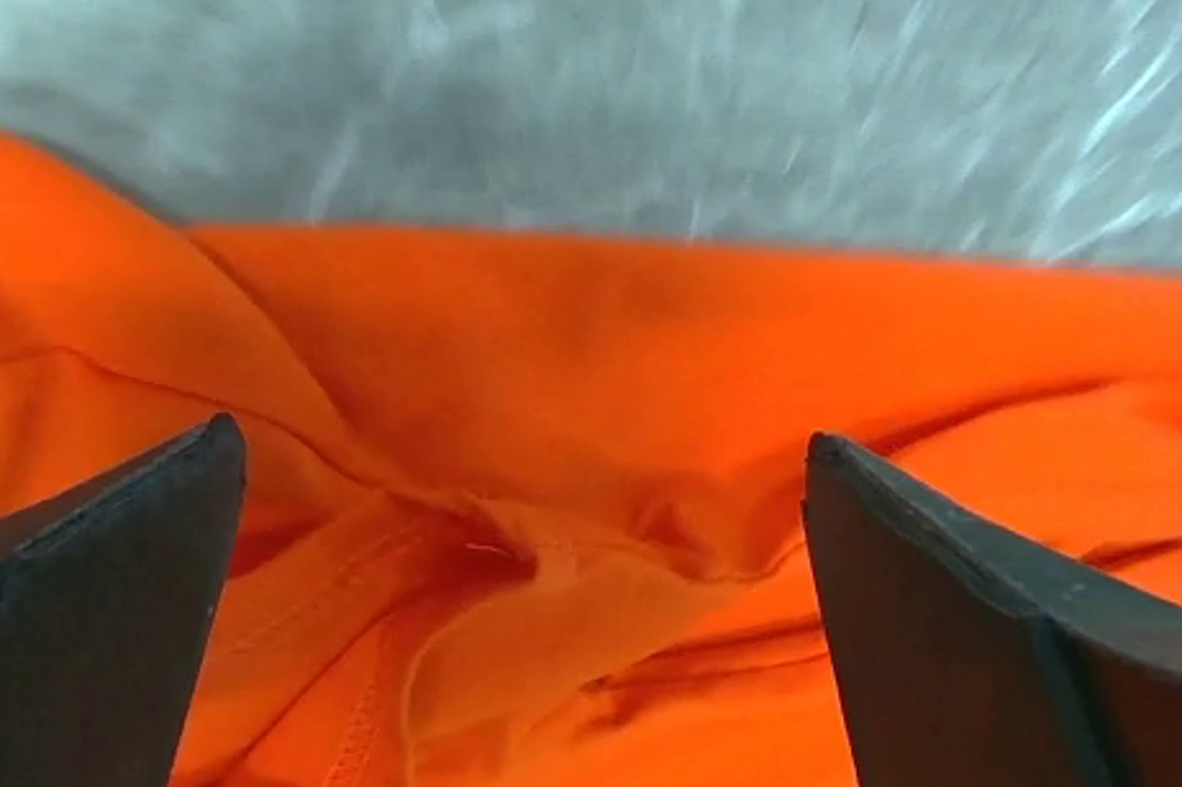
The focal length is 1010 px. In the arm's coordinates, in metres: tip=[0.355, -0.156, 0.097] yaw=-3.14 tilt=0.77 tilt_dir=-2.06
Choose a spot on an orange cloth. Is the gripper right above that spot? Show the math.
Orange cloth: at (516, 690)
Spot straight below the gripper: (387, 339)
Gap right in the image ~ 0.020 m
Gap up in the image ~ -0.074 m
Image right, in the arm's axes = (cos(yaw), sin(yaw)) = (cos(-3.14), sin(-3.14)) = (-1.000, -0.002)
Image up, in the arm's axes = (-sin(yaw), cos(yaw)) = (0.002, -1.000)
Move = gap right * image right + gap up * image up = 0.020 * (-1.000, -0.002) + (-0.074) * (0.002, -1.000) = (-0.020, 0.074) m
Goal = tip + move = (0.355, -0.156) + (-0.020, 0.074) = (0.335, -0.082) m
Length of the move = sqrt((-0.020)**2 + 0.074**2) = 0.077 m
Lined up (within 0.02 m)? 0.077 >= 0.02, so no
